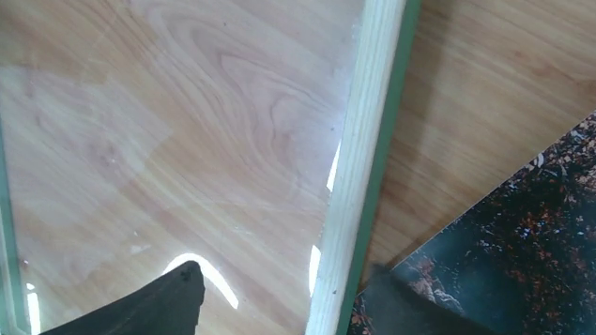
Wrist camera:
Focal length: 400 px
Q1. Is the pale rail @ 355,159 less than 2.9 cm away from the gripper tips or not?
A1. no

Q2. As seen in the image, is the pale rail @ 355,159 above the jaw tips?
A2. yes

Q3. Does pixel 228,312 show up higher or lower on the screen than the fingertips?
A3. lower

